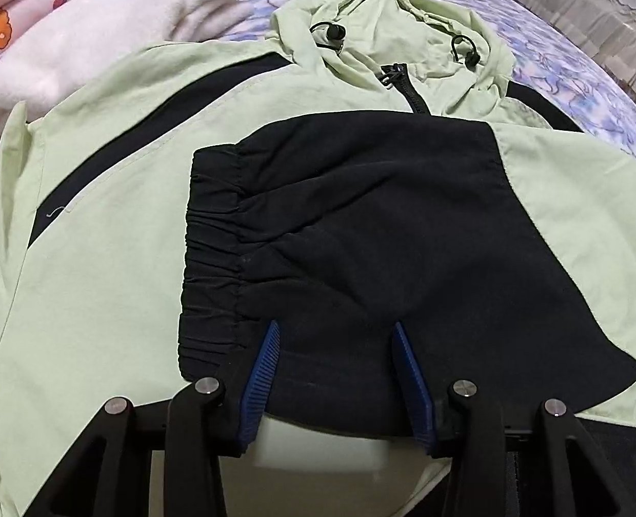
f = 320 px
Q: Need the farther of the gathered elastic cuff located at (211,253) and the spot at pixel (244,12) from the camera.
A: The spot at pixel (244,12).
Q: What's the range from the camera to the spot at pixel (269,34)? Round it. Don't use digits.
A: Twenty-two centimetres.
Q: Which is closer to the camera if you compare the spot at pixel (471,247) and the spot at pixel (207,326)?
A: The spot at pixel (207,326).
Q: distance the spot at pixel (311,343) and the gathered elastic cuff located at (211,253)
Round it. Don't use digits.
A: Five centimetres.
